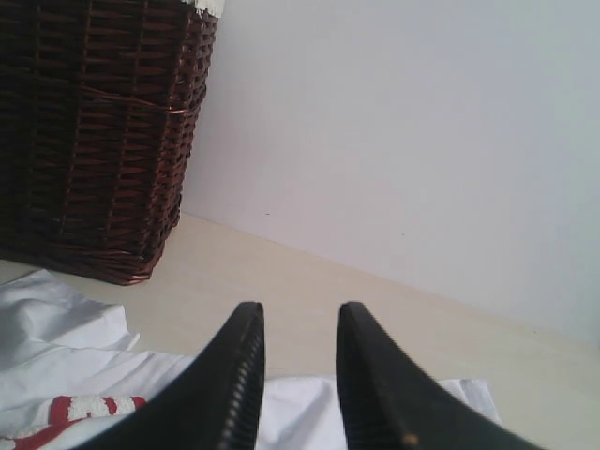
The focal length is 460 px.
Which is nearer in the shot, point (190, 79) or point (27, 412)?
point (27, 412)

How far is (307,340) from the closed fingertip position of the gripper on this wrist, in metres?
0.419

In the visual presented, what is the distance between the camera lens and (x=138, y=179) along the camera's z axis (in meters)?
0.460

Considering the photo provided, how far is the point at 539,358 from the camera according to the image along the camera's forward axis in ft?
2.089

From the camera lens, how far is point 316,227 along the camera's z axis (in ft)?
2.381

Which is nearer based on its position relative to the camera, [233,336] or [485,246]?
[233,336]

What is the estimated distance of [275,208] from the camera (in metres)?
0.726

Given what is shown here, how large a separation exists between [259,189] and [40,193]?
1.071 feet

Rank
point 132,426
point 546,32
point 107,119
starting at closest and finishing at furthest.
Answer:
point 132,426
point 107,119
point 546,32

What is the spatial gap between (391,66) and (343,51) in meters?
0.067

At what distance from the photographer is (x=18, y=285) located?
460 mm

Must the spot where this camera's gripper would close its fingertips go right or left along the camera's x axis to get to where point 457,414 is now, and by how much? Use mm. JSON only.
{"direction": "right", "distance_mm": 22}

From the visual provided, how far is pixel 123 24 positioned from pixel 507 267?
0.603 metres

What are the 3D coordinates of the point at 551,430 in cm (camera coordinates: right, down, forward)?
(27.0, 23.8, 49.6)

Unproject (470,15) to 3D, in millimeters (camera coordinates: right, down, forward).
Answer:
(215, -240, 584)

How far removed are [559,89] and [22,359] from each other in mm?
651

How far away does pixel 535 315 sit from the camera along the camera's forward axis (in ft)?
2.350

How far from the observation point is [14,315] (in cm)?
41.0

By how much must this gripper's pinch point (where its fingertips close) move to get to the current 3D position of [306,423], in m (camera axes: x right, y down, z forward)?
(0.005, 0.143, 0.261)

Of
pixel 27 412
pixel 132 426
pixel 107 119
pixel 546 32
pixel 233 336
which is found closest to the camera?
pixel 132 426

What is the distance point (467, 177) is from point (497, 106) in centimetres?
10.3

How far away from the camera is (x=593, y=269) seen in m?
0.674

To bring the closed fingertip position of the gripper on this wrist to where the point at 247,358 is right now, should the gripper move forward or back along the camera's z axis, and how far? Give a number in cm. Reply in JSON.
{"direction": "back", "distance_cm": 3.1}

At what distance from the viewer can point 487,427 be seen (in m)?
0.066

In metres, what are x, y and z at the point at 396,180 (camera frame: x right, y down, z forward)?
(0.143, -0.039, 0.676)

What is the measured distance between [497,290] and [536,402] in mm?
204
